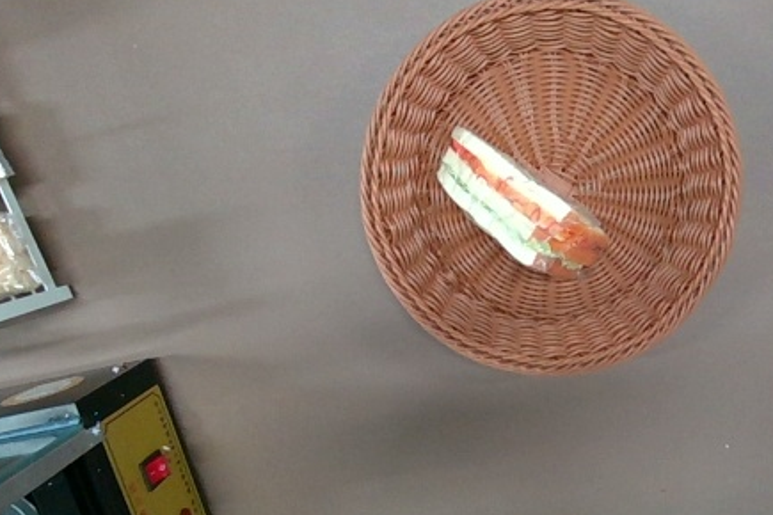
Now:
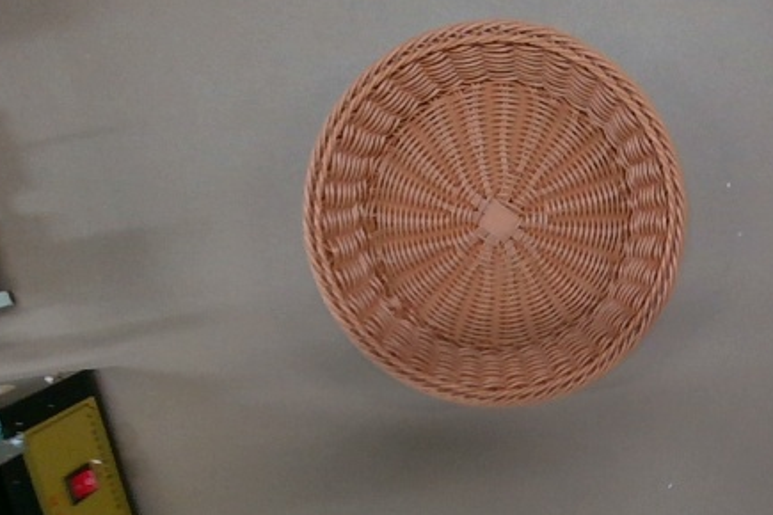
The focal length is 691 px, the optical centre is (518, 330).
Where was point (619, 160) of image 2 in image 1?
[670, 124]
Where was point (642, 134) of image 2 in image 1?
[695, 95]
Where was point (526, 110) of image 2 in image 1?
[576, 78]
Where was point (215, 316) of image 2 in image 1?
[272, 300]
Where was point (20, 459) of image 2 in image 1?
[100, 447]
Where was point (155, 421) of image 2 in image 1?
[218, 406]
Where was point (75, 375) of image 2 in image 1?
[140, 364]
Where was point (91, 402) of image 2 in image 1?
[156, 390]
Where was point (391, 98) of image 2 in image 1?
[442, 72]
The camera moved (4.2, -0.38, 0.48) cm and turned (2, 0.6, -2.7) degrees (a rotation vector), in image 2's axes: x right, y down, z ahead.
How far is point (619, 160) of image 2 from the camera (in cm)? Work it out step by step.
Same point in image 1: (670, 124)
Lens distortion: small
Without the rotation = (670, 124) rotated by (-2, -0.6, 2.7) degrees = (670, 158)
Parallax in x = 670 - 619 = 51 px
Pixels from centre = 670 - 518 = 152 px
Depth = (focal length · move right - pixels from centre · move ahead) / parallax = (691 · 4.2 - 152 · 0.48) / 51 = (2902.2 - 72.96) / 51 = 2829.24 / 51 = 55.5 cm
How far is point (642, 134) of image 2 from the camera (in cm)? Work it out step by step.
Same point in image 1: (695, 95)
Lens distortion: small
Without the rotation = (695, 95) rotated by (-2, -0.6, 2.7) degrees = (696, 130)
Parallax in x = 696 - 642 = 54 px
Pixels from centre = 696 - 518 = 178 px
Depth = (focal length · move right - pixels from centre · move ahead) / parallax = (691 · 4.2 - 178 · 0.48) / 54 = (2902.2 - 85.44) / 54 = 2816.76 / 54 = 52.2 cm
